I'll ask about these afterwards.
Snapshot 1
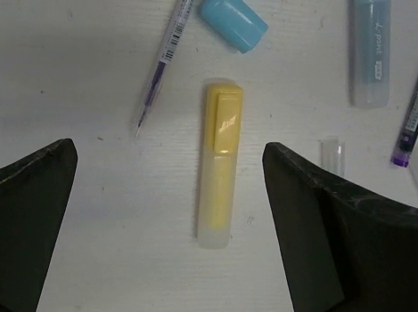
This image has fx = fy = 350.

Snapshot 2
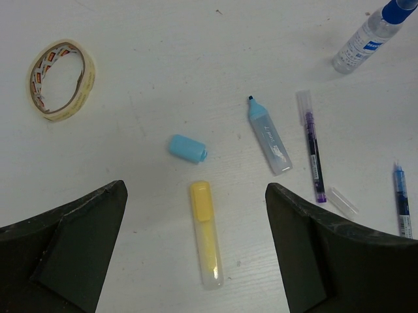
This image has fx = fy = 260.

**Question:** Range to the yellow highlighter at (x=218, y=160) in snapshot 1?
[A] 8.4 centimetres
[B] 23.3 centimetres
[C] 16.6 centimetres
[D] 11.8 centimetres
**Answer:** B

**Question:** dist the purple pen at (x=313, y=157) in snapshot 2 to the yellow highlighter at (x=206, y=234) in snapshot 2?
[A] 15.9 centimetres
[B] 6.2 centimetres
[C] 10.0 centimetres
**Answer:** A

